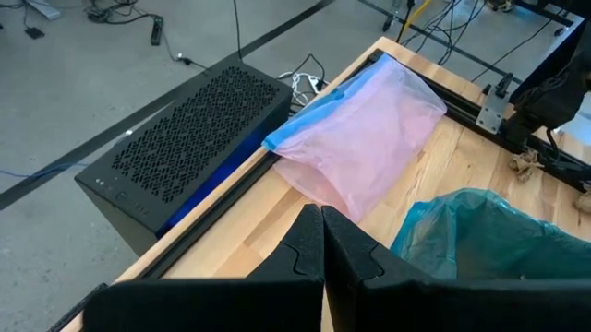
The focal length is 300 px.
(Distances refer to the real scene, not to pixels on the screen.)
point (x=35, y=241) → point (x=572, y=196) length - 166.6 cm
distance camera to point (x=35, y=241) - 111.7 cm
measured depth of point (x=298, y=261) - 6.5 cm
camera range to point (x=485, y=47) - 264.1 cm
which nearer point (x=57, y=217) vs point (x=108, y=213) - point (x=108, y=213)
point (x=572, y=196) camera distance - 63.3 cm
point (x=500, y=242) range from camera - 29.6 cm
